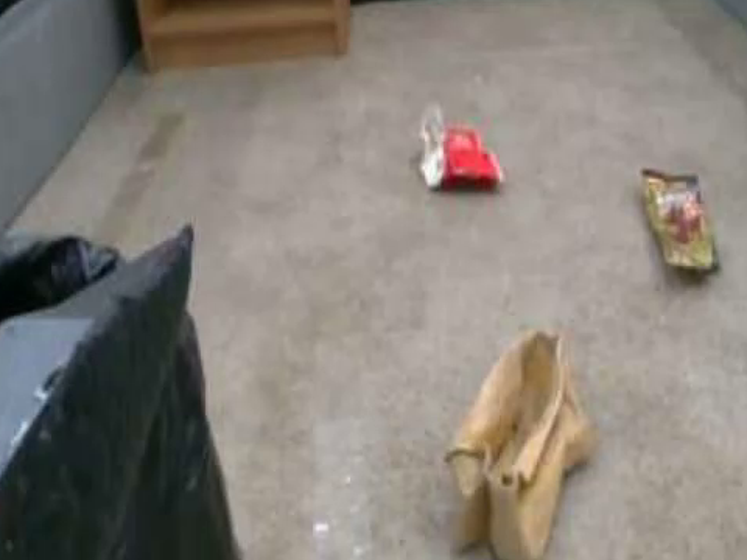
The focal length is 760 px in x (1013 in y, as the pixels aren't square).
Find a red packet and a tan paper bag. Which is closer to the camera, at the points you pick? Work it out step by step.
Red packet: at (459, 161), depth ≈ 106.4 cm
Tan paper bag: at (520, 448), depth ≈ 63.3 cm
Compare the depths: 63.3 < 106.4
Closer: tan paper bag
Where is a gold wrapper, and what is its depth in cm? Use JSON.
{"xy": [680, 221], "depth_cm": 95.5}
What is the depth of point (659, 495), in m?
0.641
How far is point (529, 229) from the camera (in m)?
0.983
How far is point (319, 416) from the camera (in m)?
0.739
